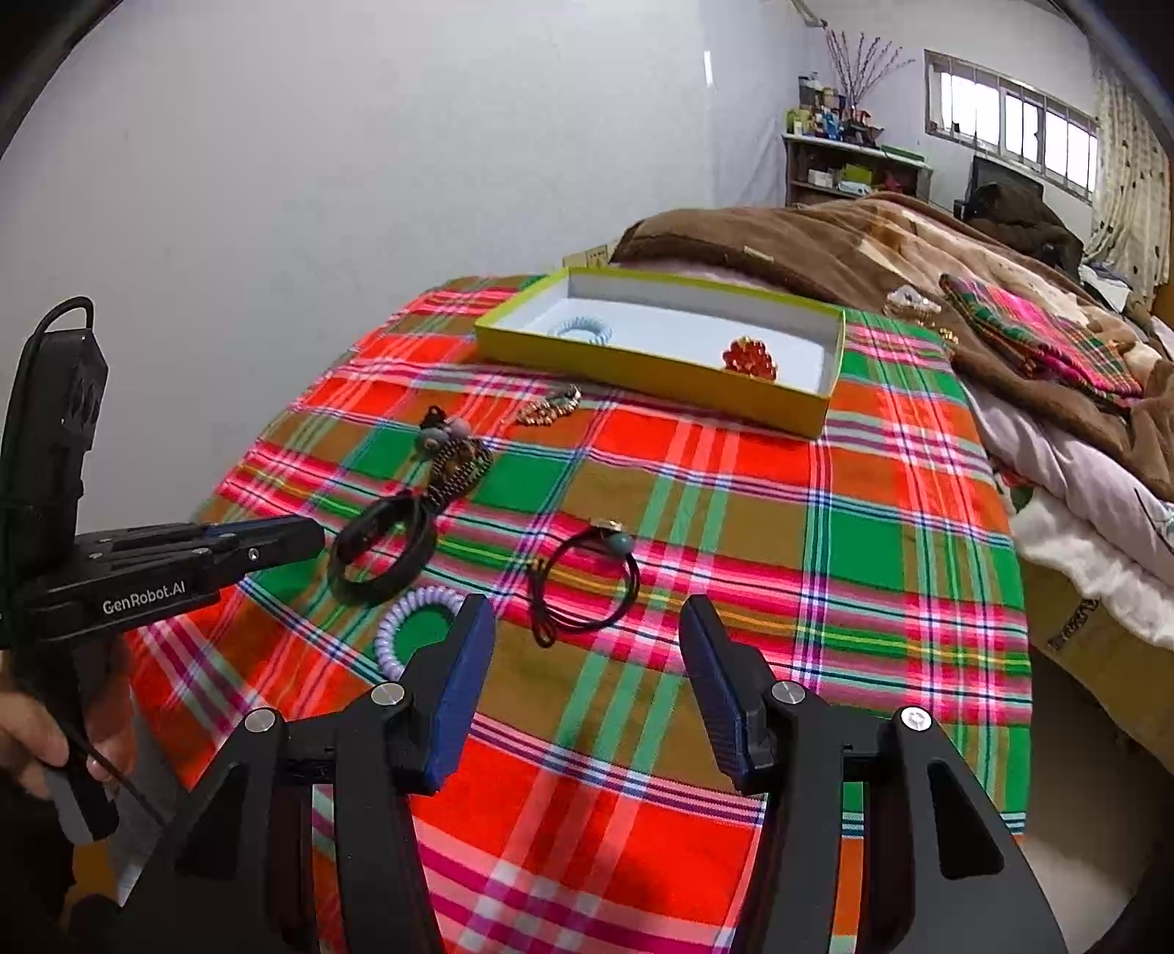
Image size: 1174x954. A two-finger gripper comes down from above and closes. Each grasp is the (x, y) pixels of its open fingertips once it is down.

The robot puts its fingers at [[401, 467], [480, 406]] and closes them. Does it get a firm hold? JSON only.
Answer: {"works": true}

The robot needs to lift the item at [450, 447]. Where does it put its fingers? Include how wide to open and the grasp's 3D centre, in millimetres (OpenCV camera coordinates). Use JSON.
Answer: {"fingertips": [[420, 459], [474, 418]], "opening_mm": 47, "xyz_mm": [-89, -36, 286]}

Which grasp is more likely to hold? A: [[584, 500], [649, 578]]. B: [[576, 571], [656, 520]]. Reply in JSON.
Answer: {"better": "B", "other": "slips"}

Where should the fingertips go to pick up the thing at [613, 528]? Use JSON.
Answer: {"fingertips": [[591, 564], [642, 527]]}

